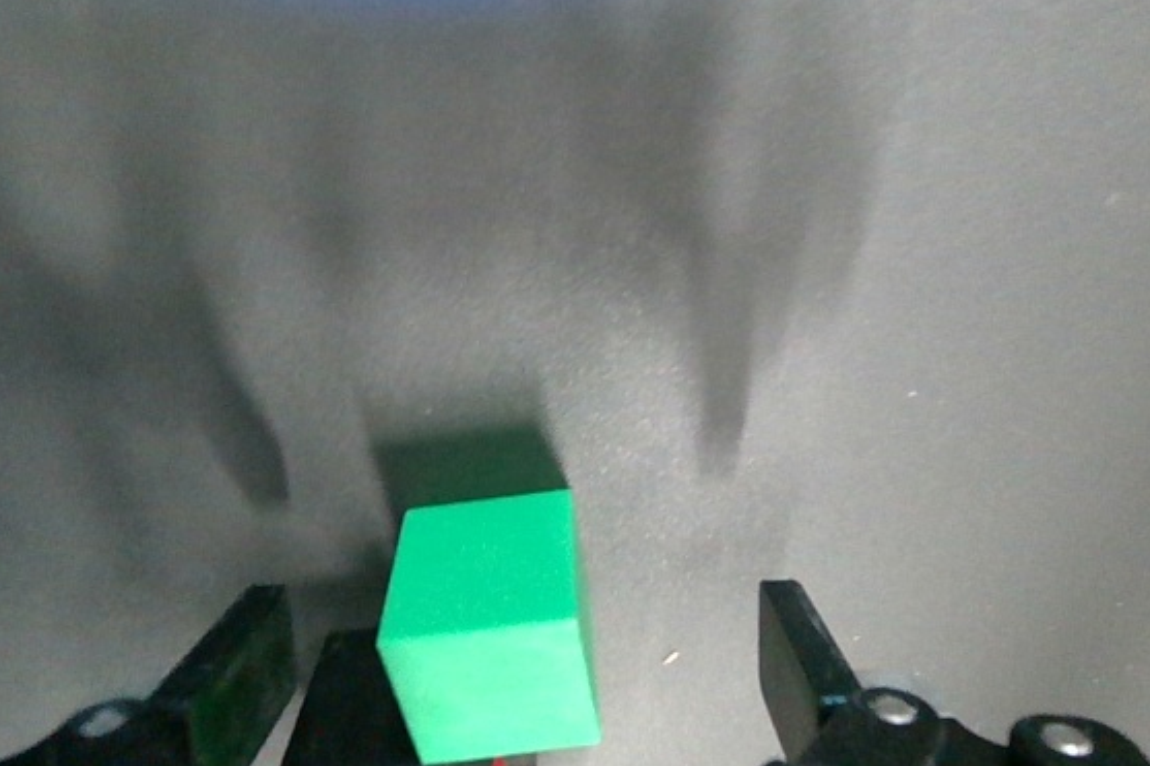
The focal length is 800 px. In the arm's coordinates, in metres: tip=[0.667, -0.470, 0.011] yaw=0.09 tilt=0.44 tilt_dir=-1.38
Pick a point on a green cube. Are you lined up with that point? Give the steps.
Green cube: at (486, 655)
Going straight down, the gripper lands at: (528, 635)
Offset right in the image ≈ -0.006 m
Offset up in the image ≈ 0.027 m, after correcting for the viewing angle (in raw pixels, the point is below the landing spot)
Image right, in the arm's axes = (cos(yaw), sin(yaw)) = (cos(0.09), sin(0.09)) = (0.996, 0.090)
Image up, in the arm's axes = (-sin(yaw), cos(yaw)) = (-0.090, 0.996)
Move = offset right × image right + offset up × image up = -0.006 × (0.996, 0.090) + 0.027 × (-0.090, 0.996) = (-0.008, 0.026) m
Target = tip + move = (0.667, -0.470) + (-0.008, 0.026) = (0.659, -0.444) m
Length of the move = √((-0.008)² + 0.026²) = 0.027 m
Lined up (within 0.02 m)? 0.027 ≥ 0.02, so no
